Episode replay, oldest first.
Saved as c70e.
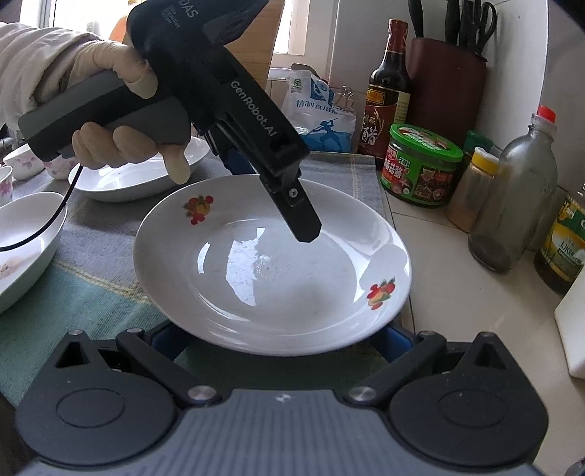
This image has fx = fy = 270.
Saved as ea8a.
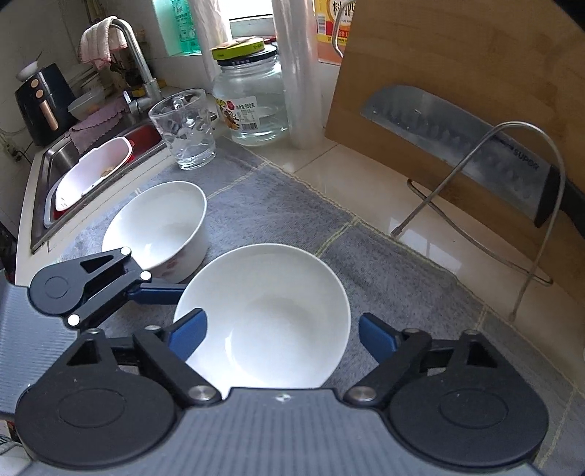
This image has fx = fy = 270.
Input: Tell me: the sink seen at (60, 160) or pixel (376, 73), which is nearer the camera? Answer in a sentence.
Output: Pretty sure it's pixel (376, 73).
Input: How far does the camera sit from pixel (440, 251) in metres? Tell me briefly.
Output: Roughly 0.22 m from the viewpoint.
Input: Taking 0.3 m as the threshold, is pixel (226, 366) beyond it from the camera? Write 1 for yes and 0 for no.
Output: 0
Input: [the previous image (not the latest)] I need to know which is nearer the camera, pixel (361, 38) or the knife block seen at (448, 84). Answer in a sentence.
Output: That would be the knife block seen at (448, 84).
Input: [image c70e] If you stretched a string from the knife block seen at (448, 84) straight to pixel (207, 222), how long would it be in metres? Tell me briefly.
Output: Estimated: 0.38 m.
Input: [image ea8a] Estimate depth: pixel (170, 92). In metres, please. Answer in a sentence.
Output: I'd estimate 0.66 m.
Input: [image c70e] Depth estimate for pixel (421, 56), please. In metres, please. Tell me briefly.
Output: Depth: 0.28 m.
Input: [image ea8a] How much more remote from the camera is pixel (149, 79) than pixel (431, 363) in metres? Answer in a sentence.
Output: I'd say 0.41 m.
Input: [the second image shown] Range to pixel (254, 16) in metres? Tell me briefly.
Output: Approximately 0.47 m.
